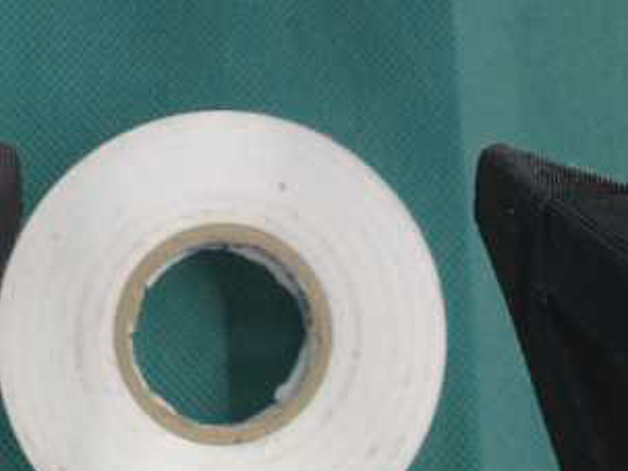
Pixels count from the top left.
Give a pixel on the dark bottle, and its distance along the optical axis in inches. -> no dark bottle in this image
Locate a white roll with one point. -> (x=220, y=337)
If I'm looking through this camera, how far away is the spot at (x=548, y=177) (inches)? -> 5.7
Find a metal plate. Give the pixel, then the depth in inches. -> not visible
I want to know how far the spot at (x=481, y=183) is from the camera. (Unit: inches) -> 6.5
